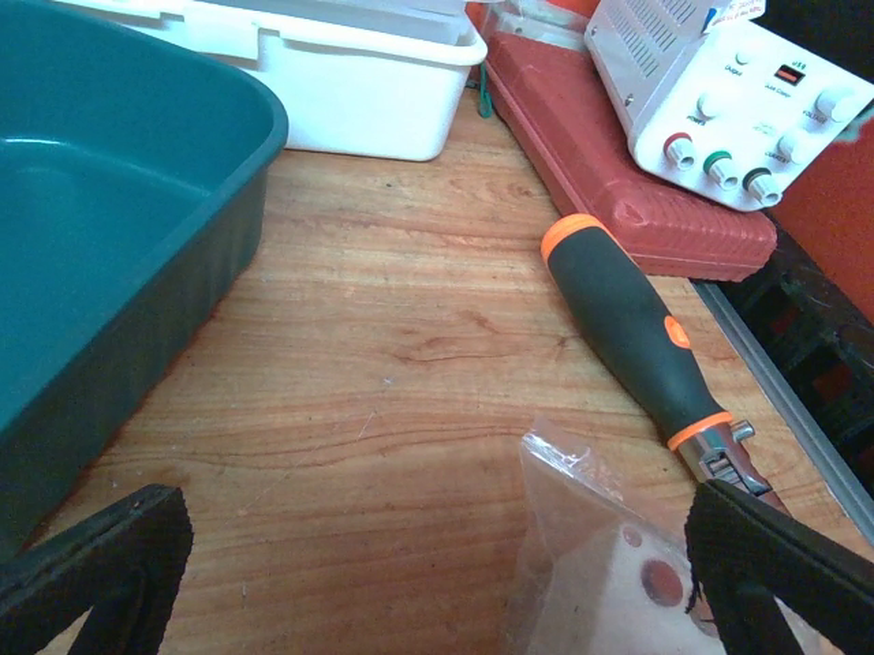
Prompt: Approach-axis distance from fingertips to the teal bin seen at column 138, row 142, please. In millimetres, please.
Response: 181 millimetres

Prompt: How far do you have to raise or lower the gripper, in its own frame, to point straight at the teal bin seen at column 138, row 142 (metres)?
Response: Up by 0.038 metres

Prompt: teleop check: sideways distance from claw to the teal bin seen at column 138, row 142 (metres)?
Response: Left by 0.140 metres

